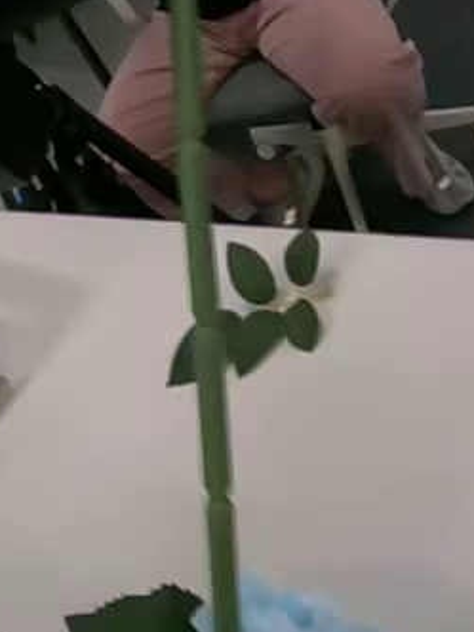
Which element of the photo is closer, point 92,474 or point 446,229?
point 92,474

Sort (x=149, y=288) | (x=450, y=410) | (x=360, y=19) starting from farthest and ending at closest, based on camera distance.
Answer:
1. (x=360, y=19)
2. (x=149, y=288)
3. (x=450, y=410)

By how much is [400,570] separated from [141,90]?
4.183 ft

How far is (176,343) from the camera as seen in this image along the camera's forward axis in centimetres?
59.7

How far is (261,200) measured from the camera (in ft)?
5.550

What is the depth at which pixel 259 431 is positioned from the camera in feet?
1.639

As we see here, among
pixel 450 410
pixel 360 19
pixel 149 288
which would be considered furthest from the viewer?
pixel 360 19

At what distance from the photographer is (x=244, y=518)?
0.457 m

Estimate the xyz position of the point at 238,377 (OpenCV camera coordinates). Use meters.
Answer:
(0.000, 0.044, 0.540)

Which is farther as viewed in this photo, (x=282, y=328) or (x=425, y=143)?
(x=425, y=143)

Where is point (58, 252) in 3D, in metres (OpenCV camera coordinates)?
(-0.194, -0.069, 0.795)

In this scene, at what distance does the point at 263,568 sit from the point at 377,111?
44.97 inches

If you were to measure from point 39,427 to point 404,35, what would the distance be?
1926 mm

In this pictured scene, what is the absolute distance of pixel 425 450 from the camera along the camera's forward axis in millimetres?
435

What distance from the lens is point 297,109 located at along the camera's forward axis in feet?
4.906

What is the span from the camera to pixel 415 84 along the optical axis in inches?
55.58

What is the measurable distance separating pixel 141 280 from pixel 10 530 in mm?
251

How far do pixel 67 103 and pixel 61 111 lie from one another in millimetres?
19

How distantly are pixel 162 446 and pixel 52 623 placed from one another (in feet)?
0.451

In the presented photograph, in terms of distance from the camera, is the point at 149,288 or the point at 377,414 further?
the point at 149,288

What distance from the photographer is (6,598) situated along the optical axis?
0.498m

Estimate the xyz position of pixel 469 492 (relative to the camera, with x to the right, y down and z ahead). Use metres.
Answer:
(0.121, 0.092, 0.407)

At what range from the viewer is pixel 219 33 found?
1496mm
